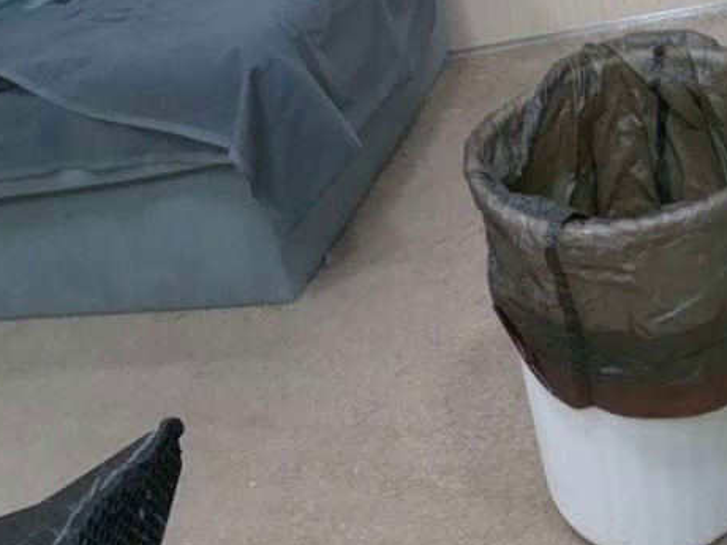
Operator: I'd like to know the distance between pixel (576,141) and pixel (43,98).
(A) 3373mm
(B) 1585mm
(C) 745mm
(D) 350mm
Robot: (C)
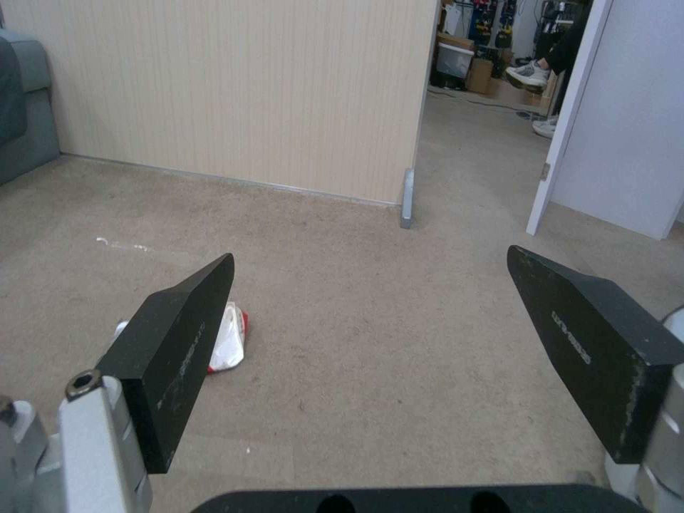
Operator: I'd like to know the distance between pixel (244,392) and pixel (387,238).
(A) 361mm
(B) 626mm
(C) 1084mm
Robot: (B)
